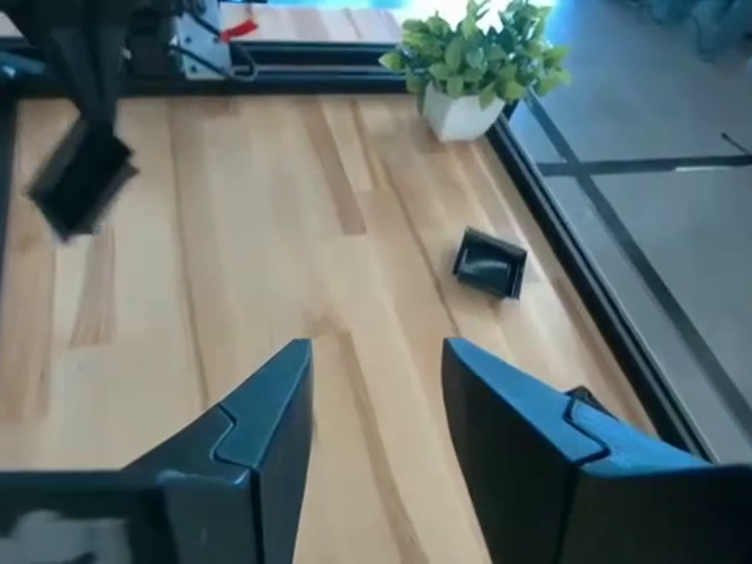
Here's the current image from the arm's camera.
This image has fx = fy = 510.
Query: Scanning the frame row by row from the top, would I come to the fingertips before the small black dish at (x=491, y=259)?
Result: No.
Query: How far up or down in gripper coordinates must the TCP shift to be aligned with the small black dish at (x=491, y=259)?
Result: It's 9.4 centimeters down in the gripper's frame.
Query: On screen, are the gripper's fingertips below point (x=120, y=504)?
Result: No.
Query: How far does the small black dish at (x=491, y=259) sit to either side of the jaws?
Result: Around 12.8 centimeters right.
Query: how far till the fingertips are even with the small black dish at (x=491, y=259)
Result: 35.3 centimeters from the fingertips.
